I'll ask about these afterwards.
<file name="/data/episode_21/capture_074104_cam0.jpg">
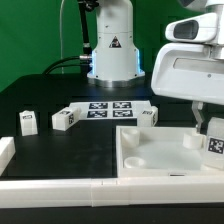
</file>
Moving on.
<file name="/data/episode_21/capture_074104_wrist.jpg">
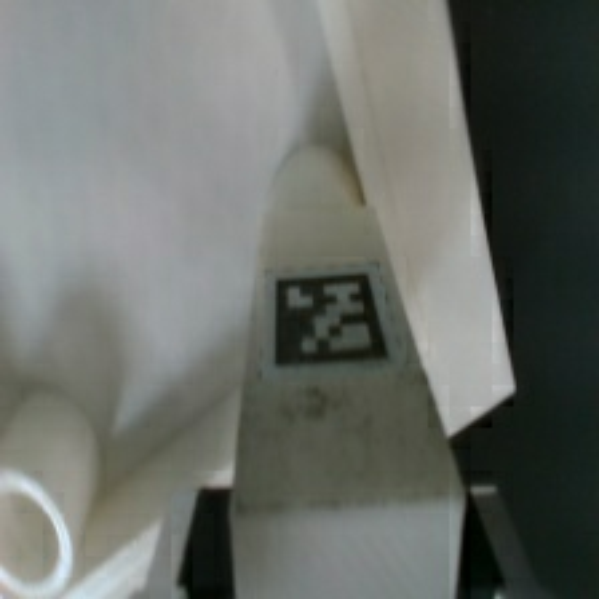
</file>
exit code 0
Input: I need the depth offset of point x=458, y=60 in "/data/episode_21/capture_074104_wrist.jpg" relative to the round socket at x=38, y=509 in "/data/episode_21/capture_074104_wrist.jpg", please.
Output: -31 millimeters
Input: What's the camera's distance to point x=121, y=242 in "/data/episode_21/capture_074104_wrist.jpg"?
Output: 149 millimeters
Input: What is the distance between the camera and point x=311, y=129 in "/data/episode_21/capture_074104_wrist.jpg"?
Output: 134 millimeters
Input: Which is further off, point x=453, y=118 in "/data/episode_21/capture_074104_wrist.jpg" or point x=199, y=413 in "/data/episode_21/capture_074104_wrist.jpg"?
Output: point x=199, y=413 in "/data/episode_21/capture_074104_wrist.jpg"
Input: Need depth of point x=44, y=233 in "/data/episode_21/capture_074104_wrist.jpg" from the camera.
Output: 150 millimeters
